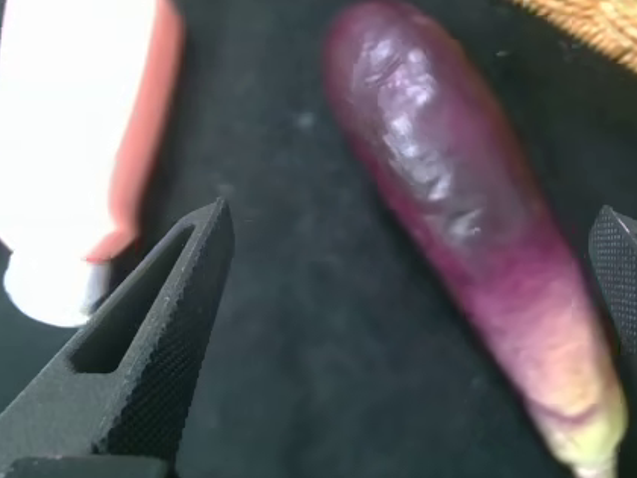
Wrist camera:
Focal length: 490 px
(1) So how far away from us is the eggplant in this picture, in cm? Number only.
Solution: 12.8
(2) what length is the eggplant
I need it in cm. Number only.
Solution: 14.9
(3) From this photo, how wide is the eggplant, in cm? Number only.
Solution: 3.4
